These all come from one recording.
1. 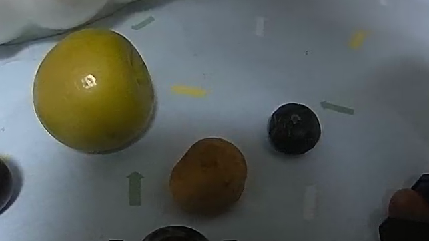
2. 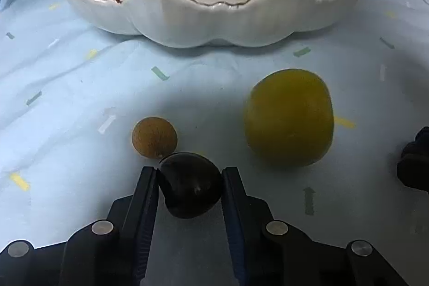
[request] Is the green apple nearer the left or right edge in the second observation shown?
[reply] Right
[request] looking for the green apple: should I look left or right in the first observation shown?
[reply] Left
